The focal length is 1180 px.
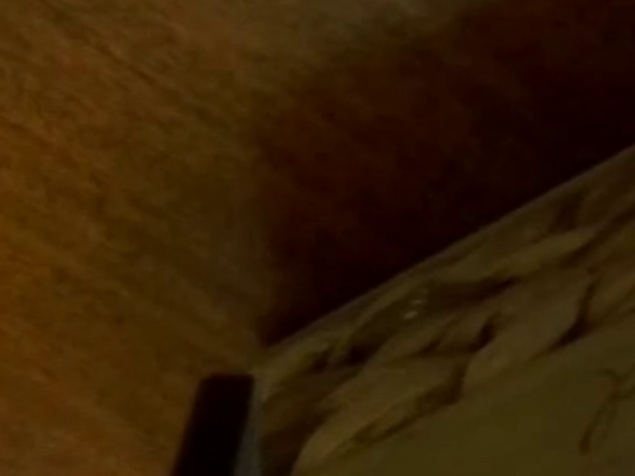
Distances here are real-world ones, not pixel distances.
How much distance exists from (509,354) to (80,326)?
0.133m

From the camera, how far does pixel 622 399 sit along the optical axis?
18.9 centimetres

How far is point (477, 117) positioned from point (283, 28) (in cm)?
4.9

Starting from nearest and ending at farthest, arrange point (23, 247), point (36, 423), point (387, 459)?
point (387, 459) < point (23, 247) < point (36, 423)

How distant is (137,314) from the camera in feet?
1.006

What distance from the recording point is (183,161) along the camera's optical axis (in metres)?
0.282

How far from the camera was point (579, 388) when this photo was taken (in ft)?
0.651

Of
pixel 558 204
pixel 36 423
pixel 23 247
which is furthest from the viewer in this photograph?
pixel 36 423

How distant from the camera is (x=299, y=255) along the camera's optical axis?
0.967 ft

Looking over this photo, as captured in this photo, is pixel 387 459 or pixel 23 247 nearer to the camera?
pixel 387 459

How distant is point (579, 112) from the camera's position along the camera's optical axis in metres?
0.271

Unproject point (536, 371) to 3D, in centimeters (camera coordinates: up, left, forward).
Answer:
(-2.4, -4.0, 21.1)

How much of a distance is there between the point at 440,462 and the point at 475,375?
0.023 m

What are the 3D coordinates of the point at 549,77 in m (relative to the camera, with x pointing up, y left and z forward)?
(0.036, -0.053, 0.267)

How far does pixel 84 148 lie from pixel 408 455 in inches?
4.58

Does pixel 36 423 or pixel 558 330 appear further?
pixel 36 423

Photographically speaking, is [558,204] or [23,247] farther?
[23,247]

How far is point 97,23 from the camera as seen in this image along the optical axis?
0.265m

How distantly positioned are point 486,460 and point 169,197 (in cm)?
12.1

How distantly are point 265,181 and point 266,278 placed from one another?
2.8cm

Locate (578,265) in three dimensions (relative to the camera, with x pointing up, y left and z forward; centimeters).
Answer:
(-0.6, -5.2, 23.3)

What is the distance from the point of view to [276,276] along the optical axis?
298mm

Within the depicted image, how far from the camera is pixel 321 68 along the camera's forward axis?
0.881 feet
